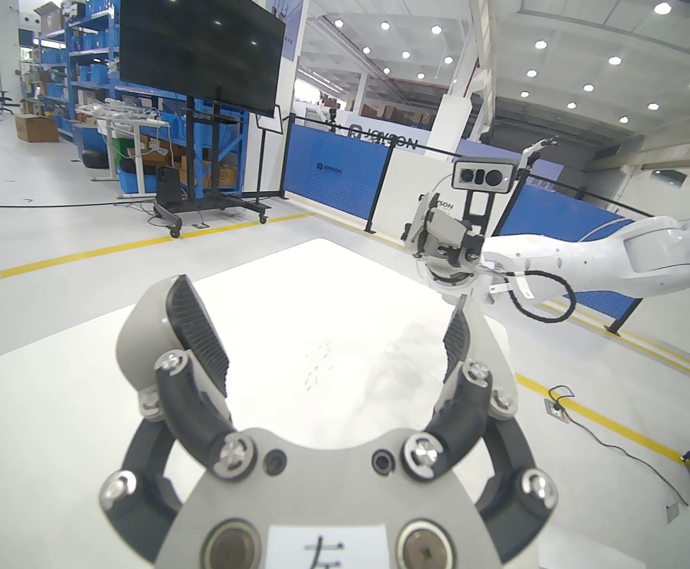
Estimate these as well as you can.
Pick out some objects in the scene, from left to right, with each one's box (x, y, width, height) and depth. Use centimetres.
1. blue storage bin: [69, 123, 38, 36], 309.4 cm
2. blue storage bin: [79, 65, 12, 17], 341.7 cm
3. blue storage bin: [91, 64, 18, 21], 327.2 cm
4. blue storage bin: [118, 168, 38, 26], 254.6 cm
5. large black monitor: [120, 0, 165, 116], 184.7 cm
6. cardboard box: [128, 148, 43, 18], 259.4 cm
7. cardboard box: [141, 135, 45, 26], 278.9 cm
8. black rolling tv stand: [154, 97, 116, 141], 221.4 cm
9. black speaker: [156, 166, 26, 40], 218.9 cm
10. cardboard box: [180, 156, 57, 32], 293.3 cm
11. blue barrier panel: [284, 124, 104, 95], 340.1 cm
12. white barrier panel: [372, 149, 138, 90], 304.3 cm
13. blue barrier panel: [500, 185, 133, 133], 257.5 cm

